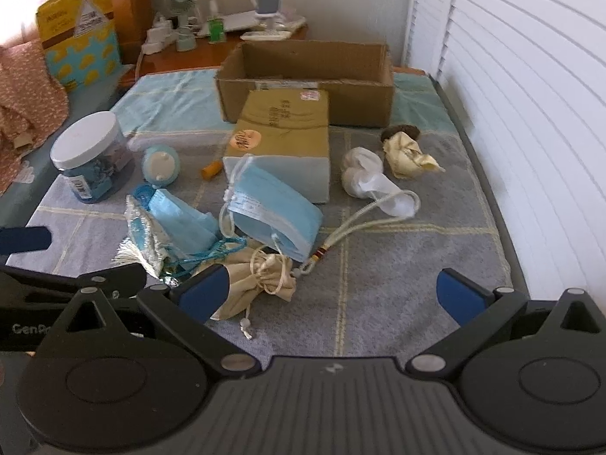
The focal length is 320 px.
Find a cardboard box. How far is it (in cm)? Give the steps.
Pixel: (281, 126)
Endpoints: (229, 142), (328, 146)
Span in pixels = √((328 - 229)² + (146 - 142)²) = 99 px
Real span ≈ 9.2 cm
Distance = focal length · real span / span in pixels = 320 · 9.2 / 99 = 29.7 cm
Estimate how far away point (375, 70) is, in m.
0.47
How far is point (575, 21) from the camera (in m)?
0.17
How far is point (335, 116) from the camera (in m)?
0.40
